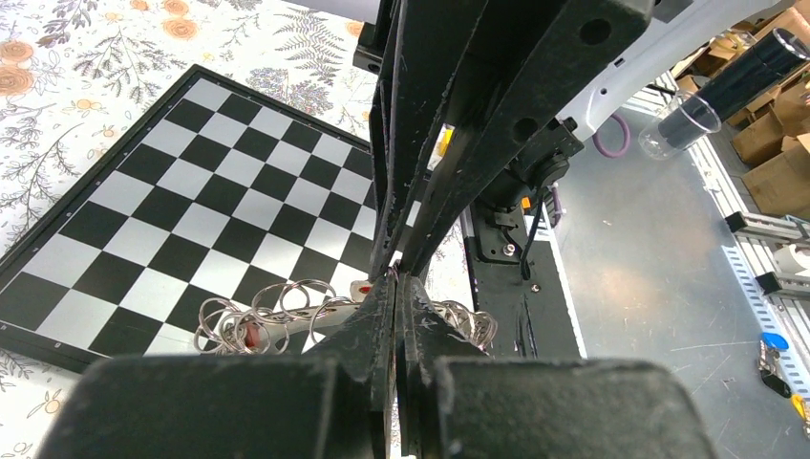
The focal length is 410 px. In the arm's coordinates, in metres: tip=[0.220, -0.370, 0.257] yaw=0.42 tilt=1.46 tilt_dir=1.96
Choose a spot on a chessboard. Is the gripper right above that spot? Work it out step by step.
Chessboard: at (221, 207)
Spot straight below the gripper: (316, 404)
Gap right in the picture ≈ -0.109 m
Gap up in the picture ≈ 0.160 m
Picture right, in the arm's axes = (cos(yaw), sin(yaw)) = (cos(0.42), sin(0.42)) = (0.913, 0.408)
Picture up, in the arm's axes = (-sin(yaw), cos(yaw)) = (-0.408, 0.913)
Move = gap right × picture right + gap up × picture up = -0.109 × (0.913, 0.408) + 0.160 × (-0.408, 0.913) = (-0.165, 0.102) m
Goal = tip + move = (0.220, -0.370) + (-0.165, 0.102) = (0.055, -0.268) m
Length of the move = √((-0.165)² + 0.102²) = 0.194 m
Lined up (within 0.02 m)? 0.194 ≥ 0.02, so no
